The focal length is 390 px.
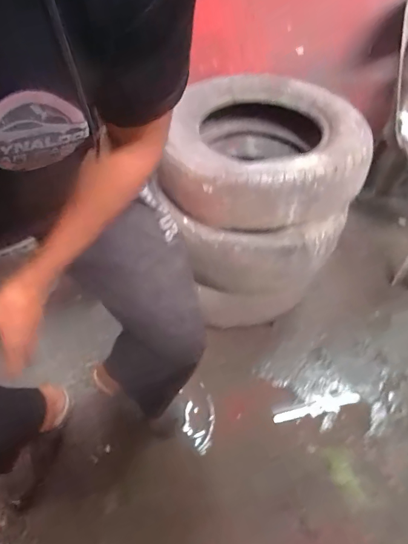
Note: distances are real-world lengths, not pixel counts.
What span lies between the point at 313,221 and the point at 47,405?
745 millimetres

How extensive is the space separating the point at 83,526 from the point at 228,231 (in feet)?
2.321

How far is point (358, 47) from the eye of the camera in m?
1.174

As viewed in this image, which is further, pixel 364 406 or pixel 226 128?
pixel 226 128

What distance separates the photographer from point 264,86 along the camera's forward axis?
110.5 cm

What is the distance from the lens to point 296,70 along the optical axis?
1.192 meters

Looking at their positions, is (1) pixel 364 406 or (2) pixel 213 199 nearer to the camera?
(2) pixel 213 199

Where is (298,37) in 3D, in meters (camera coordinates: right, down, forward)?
(0.289, -0.718, 1.190)

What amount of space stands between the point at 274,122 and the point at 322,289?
54.2 cm

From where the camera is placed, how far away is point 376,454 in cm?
95.5

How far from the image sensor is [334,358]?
3.662 feet

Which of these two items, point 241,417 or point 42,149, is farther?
point 241,417

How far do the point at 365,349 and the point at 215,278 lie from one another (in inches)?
20.12

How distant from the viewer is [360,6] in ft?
3.773

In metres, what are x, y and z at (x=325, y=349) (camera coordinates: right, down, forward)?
(0.352, 0.226, 1.125)

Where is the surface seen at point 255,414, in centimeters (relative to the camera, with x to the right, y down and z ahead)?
(12.8, 35.7, 97.2)

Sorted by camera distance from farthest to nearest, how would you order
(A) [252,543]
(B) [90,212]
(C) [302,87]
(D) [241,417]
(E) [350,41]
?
1. (E) [350,41]
2. (C) [302,87]
3. (D) [241,417]
4. (A) [252,543]
5. (B) [90,212]

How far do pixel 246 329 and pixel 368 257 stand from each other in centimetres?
52.1

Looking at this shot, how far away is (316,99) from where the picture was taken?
1.045 metres

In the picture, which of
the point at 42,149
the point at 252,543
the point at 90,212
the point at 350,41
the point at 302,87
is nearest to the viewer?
the point at 42,149

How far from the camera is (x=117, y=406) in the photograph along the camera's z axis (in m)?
0.967

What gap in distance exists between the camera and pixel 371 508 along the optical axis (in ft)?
2.816

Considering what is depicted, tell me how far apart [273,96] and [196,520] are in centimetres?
108.3
